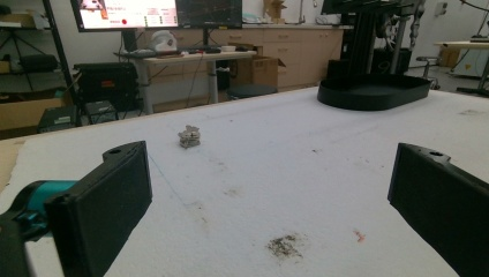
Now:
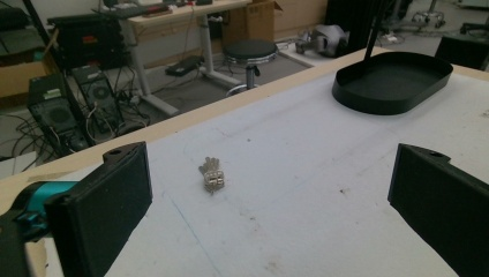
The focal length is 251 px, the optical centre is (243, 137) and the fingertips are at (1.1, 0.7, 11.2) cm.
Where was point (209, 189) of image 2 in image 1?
[184, 145]
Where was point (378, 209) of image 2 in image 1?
[349, 162]
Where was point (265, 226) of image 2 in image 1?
[232, 168]
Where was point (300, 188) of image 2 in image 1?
[273, 147]
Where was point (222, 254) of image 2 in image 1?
[183, 183]
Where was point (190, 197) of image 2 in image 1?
[164, 150]
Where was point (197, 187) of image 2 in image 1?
[173, 144]
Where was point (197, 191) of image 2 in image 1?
[173, 146]
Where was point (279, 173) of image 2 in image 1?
[255, 139]
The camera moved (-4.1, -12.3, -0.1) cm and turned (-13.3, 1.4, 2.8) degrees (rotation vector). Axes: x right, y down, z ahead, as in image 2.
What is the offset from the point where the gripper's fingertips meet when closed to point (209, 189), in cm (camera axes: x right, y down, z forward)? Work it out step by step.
In image 1: (184, 145)
Lens distortion: small
Without the rotation = (184, 145) rotated by (13.3, -1.4, -2.8) degrees = (175, 89)
Disparity in y = 89 − 189 = -100 px
Pixels from centre = 89 − 137 = -48 px
Depth = (focal length × move down − pixels from centre × move ahead) ÷ disparity = (251 × (-12.3) − (-48) × (-0.1)) ÷ (-100) = (-3087.3 − 4.8) ÷ (-100) = -3092.1 ÷ (-100) = 30.9 cm
Right of the camera = (x − centre x) × depth ÷ focal length = (209 − 243) × 30.9 ÷ 251 = -4.2 cm
Down from the camera = (y − centre y) × depth ÷ focal length = (189 − 137) × 30.9 ÷ 251 = 6.4 cm
Offset = (right, down, depth) − fingertips = (-4.2, 6.4, 30.9) − (1.1, 0.7, 11.2) = (-5.3, 5.7, 19.7) cm
Would closing now pinch that exact spot? no
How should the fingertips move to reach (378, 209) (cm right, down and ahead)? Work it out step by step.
In image 1: (349, 162)
Lens distortion: small
Without the rotation = (349, 162) rotated by (13.3, -1.4, -2.8) degrees = (342, 98)
Disparity in y = 98 − 209 = -111 px
Pixels from centre = 98 − 137 = -39 px
Depth = (focal length × move down − pixels from centre × move ahead) ÷ disparity = (251 × (-12.3) − (-39) × (-0.1)) ÷ (-111) = (-3087.3 − 3.9) ÷ (-111) = -3091.2 ÷ (-111) = 27.8 cm
Right of the camera ≈ 15.1 cm
Down from the camera ≈ 8.1 cm
Offset = (right, down, depth) − fingertips = (15.1, 8.1, 27.8) − (1.1, 0.7, 11.2) = (14.0, 7.4, 16.6) cm
Would closing now pinch that exact spot? no
